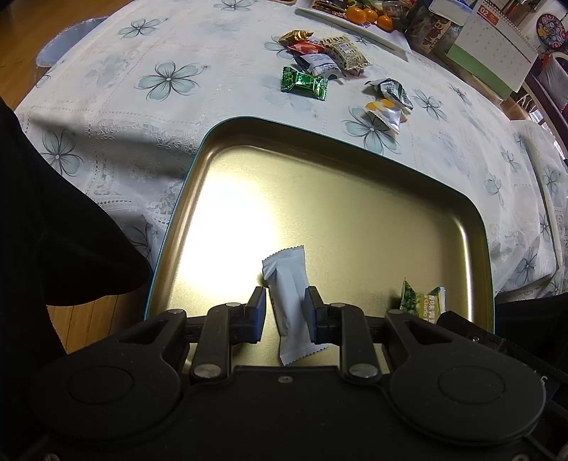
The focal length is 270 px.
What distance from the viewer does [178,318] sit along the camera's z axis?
89mm

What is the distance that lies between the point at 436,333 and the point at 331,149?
19.3cm

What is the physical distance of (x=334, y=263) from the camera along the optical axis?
21.8 cm

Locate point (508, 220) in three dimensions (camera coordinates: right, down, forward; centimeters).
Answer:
(36.9, -1.8, 32.6)

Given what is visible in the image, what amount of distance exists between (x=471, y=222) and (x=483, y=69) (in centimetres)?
52.4

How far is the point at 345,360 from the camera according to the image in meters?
0.07

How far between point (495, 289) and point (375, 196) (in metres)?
0.24

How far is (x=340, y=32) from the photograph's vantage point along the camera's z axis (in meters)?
0.39

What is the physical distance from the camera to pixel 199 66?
10.58 inches

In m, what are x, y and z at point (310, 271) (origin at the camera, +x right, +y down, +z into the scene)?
(0.019, 0.032, 0.210)

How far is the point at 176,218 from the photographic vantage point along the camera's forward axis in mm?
183

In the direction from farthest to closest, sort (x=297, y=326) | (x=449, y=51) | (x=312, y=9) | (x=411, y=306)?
(x=449, y=51)
(x=312, y=9)
(x=411, y=306)
(x=297, y=326)

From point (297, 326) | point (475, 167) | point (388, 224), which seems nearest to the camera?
point (297, 326)

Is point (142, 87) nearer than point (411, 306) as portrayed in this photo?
No

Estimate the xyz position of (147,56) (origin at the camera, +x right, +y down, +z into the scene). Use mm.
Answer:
(-184, -231, 257)

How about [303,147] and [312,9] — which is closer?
[303,147]

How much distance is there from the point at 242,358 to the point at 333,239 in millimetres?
122

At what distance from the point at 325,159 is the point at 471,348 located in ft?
0.70

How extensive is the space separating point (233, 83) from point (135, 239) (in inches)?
8.23

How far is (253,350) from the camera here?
0.571 ft

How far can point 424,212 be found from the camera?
0.867ft

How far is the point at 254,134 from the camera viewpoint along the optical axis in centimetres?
22.5

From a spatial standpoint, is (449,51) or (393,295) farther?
(449,51)
